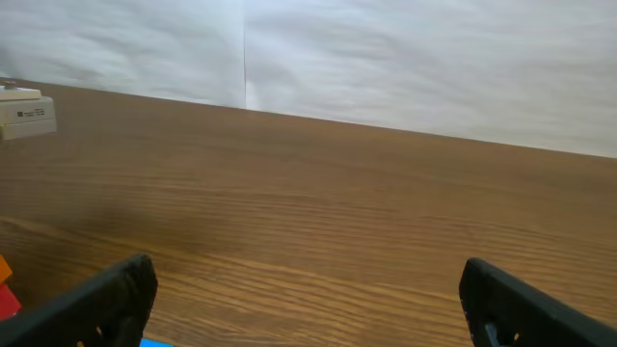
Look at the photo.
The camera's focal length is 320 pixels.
1. Camera view: the small beige box @ column 27, row 110 left or right of the gripper?
(A) left
(B) right
(A)
2. Determine the axial distance between the fingertips and the small beige box @ column 27, row 110.
(A) 23.4 cm
(B) 3.6 cm
(C) 6.7 cm
(D) 12.5 cm
(D)
3. How much should the hand move up or down, in its own frame, to line up with the small beige box @ column 27, row 110?
up: 1.5 cm
